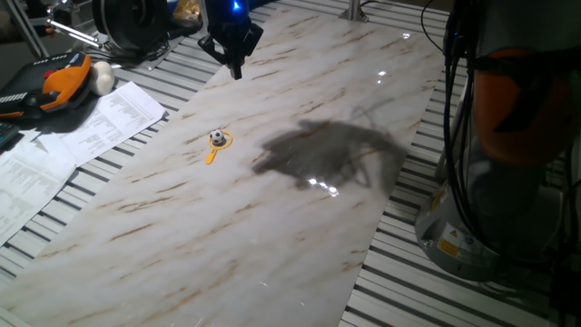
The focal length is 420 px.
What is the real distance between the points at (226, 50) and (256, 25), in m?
0.075
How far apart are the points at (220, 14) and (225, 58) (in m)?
0.098
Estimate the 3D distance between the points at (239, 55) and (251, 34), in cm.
4.7
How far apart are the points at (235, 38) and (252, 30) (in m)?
0.041
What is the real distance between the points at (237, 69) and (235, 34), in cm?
7.8
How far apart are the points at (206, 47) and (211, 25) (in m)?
0.039
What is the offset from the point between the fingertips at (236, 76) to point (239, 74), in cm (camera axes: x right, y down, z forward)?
0.7, -0.3, -1.0
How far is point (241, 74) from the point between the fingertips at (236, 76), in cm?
1.4
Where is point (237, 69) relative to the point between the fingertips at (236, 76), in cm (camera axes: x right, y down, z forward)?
0.3, -1.2, -1.1
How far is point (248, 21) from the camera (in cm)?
76.8
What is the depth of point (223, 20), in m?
0.719
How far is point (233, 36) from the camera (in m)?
0.770
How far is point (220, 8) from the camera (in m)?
0.706
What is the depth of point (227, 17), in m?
0.716
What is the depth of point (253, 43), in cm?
80.0
